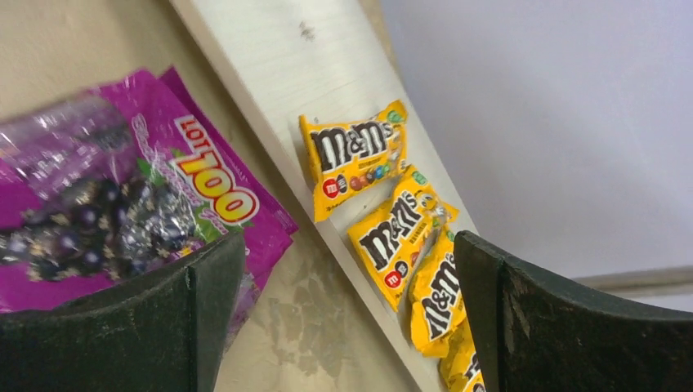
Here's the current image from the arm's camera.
State the lateral offset of the packet seen at (388, 236) with respect to the gripper tips.
[A] left 2.6 centimeters
[B] right 2.6 centimeters
B
how far ahead along the gripper direction is the packet seen at (388, 236)
[A] 8.0 centimeters
[B] 5.4 centimeters
B
Give the lateral move that would center the gripper on the purple bag seen at (128, 181).
[A] left 10.7 centimeters
[B] right 10.7 centimeters
A
